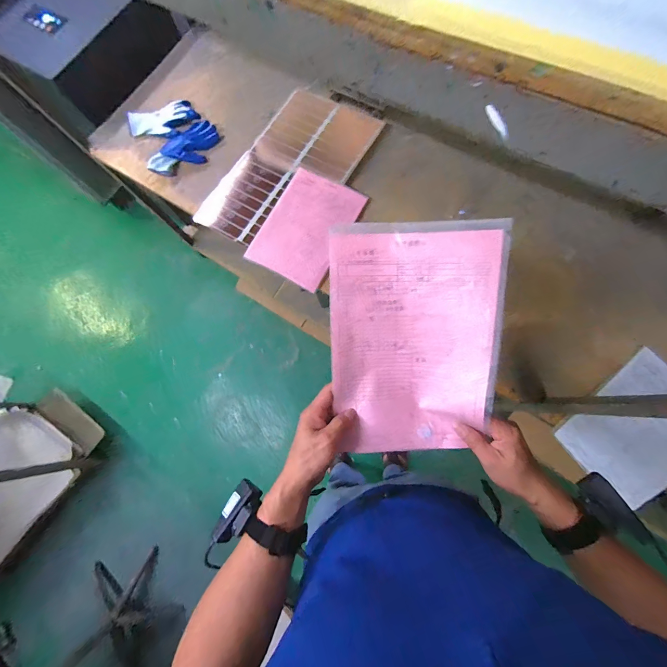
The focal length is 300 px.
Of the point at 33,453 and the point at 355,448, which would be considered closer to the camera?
the point at 355,448

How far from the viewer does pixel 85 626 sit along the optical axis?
1.19 m

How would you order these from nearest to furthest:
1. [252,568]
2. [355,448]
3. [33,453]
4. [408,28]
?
[408,28], [252,568], [355,448], [33,453]

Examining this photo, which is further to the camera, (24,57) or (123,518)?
(123,518)

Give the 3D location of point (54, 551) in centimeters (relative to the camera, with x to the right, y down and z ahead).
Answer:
(-117.2, 91.7, 125.4)

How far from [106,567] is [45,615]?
21.8 centimetres

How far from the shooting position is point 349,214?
0.78m

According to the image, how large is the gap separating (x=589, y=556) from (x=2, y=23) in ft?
5.93

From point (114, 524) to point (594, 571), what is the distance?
1.72m

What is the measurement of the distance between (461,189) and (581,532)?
0.74 meters

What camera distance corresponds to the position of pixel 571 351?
69.4 cm

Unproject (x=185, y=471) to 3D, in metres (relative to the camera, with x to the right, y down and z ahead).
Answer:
(-0.715, 0.664, 1.442)

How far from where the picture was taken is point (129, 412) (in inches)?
58.00

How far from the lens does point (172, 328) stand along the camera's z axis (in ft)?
5.35

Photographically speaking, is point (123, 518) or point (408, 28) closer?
point (408, 28)

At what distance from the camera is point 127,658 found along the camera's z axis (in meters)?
1.18

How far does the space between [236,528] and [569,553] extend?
1.310ft

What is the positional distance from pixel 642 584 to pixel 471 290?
0.36 m

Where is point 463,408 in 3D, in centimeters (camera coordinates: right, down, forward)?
(17.0, 9.7, 38.9)

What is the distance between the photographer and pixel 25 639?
3.749 ft

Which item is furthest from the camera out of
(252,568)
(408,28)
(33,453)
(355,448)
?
(33,453)

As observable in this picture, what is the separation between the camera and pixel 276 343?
153.0 centimetres

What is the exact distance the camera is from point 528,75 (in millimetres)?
163
